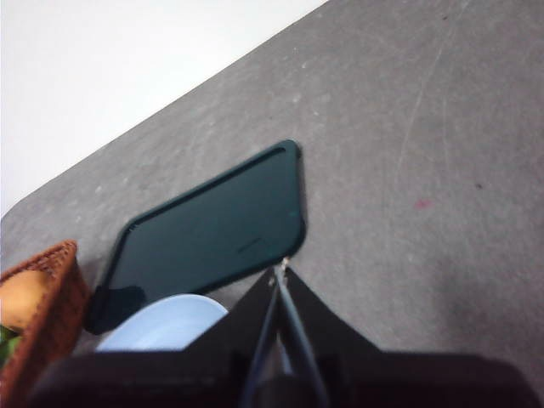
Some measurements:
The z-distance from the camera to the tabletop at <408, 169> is 306 mm.
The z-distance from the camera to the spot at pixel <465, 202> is 259 mm.
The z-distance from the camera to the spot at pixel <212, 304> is 292 mm.
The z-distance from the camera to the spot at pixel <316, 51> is 555 mm.
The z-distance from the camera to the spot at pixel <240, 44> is 716 mm.
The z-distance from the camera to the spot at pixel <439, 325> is 217 mm.
